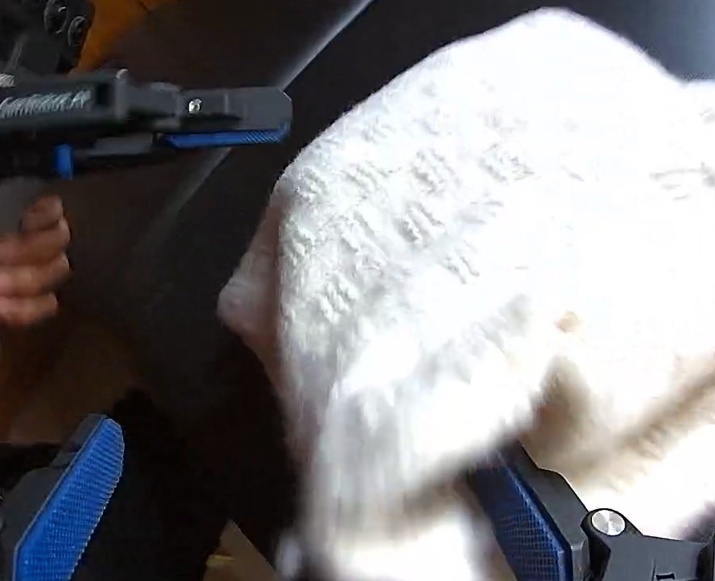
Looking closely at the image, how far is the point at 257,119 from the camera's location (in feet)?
0.647

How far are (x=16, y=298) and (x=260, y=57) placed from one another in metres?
0.455

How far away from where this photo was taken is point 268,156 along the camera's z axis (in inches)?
15.93

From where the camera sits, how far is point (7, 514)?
0.220 feet

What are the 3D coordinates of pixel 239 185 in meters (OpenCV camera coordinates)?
(-0.099, -0.089, 0.403)

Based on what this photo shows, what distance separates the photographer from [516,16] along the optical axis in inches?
14.20

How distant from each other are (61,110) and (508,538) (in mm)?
160

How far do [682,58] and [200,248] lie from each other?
40.0 cm

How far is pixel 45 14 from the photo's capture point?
0.146m

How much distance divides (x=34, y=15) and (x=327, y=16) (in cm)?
43.1

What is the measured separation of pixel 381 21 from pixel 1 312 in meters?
0.435

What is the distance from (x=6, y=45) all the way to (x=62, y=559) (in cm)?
18.1

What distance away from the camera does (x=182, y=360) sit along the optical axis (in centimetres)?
33.0

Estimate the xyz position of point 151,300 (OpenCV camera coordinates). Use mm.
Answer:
(-168, 9, 381)

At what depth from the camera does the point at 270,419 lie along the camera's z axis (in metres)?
0.276

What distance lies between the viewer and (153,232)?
43.1 centimetres

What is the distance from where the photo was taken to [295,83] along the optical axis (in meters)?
0.452

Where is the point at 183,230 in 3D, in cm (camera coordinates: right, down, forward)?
(-15.0, -5.3, 40.9)
